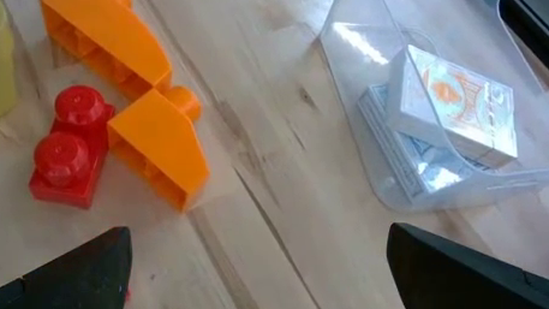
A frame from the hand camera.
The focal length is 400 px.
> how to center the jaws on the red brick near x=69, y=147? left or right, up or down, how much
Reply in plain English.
Needs 96 mm left and 0 mm up to point at the red brick near x=69, y=147.
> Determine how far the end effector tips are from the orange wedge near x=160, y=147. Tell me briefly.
Estimated at 130 mm.
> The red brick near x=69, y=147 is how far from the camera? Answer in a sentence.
I'd say 203 mm.
